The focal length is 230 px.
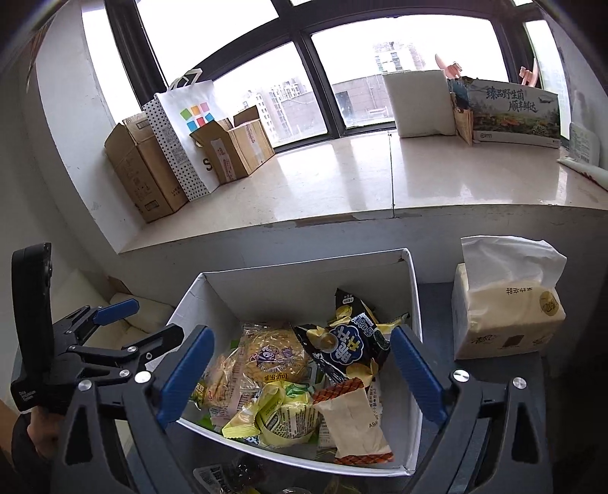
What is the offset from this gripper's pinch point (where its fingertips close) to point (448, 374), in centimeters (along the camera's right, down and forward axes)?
(5.4, 0.5, -6.2)

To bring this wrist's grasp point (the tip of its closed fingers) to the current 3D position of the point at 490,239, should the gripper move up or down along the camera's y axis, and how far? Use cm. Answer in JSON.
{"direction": "up", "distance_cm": 5.9}

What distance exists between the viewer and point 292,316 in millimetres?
335

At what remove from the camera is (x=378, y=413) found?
7.01 inches

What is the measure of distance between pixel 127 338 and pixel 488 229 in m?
1.392

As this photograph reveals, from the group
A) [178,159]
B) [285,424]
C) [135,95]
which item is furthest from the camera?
[135,95]

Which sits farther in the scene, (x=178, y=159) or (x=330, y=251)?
(x=178, y=159)

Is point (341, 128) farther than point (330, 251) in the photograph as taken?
Yes

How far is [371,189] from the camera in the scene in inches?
13.04

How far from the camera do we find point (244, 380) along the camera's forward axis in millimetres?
244

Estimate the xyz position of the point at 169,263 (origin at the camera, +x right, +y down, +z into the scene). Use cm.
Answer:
(-34.7, 0.2, 55.5)

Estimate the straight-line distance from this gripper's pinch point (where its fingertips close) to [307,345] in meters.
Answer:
0.112

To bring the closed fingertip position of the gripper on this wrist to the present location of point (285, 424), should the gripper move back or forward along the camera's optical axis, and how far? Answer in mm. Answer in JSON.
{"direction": "forward", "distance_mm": 46}

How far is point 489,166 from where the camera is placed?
0.274 m

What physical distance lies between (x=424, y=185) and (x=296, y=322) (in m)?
0.280

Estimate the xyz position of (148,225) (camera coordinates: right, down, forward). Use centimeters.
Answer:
(-57.4, -14.2, 75.1)

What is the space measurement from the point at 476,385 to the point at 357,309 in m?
0.184

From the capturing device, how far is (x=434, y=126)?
1.444 ft

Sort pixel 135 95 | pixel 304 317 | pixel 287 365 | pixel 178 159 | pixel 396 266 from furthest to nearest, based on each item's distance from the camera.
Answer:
pixel 135 95
pixel 178 159
pixel 304 317
pixel 287 365
pixel 396 266

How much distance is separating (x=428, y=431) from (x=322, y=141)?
82.0cm

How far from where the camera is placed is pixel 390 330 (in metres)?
0.209

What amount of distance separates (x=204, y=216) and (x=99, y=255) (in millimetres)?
780

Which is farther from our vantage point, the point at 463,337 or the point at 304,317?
the point at 304,317

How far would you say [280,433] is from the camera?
0.170 m

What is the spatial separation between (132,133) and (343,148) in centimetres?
65.7

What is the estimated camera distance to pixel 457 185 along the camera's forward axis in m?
0.263

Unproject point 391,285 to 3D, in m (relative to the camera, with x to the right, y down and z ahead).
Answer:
(0.105, 0.026, 0.250)
